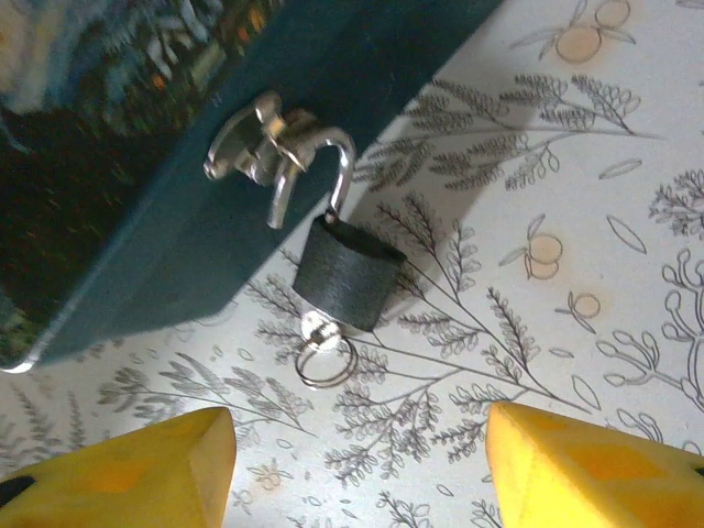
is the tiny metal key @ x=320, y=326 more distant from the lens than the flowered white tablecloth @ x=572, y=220 yep
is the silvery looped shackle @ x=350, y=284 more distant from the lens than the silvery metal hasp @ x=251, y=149 yep
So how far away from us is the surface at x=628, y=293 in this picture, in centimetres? Roughly 12.2 centimetres from the viewpoint.
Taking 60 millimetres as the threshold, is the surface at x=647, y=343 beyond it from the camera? yep
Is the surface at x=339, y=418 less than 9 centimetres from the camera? nope
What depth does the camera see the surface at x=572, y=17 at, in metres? The surface at x=572, y=17 sits about 0.124 metres away.
